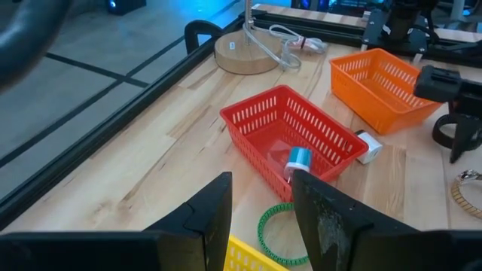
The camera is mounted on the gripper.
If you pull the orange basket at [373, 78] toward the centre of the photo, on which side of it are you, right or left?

Left.

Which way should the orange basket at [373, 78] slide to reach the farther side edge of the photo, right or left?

Left.

